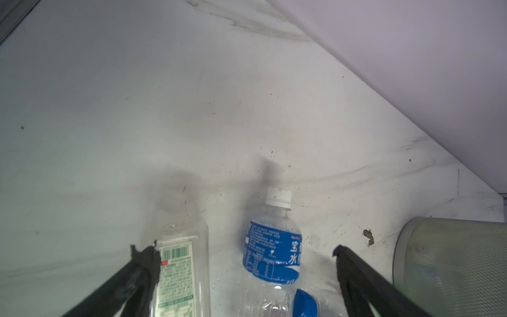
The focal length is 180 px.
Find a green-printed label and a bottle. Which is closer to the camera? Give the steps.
Green-printed label: at (175, 287), depth ~ 14.4 cm
Bottle: at (272, 255), depth ~ 17.9 cm
Comparison: 14.4 < 17.9
Closer: green-printed label
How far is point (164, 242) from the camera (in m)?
0.148
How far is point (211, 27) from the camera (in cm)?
25.0
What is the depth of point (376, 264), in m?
0.311
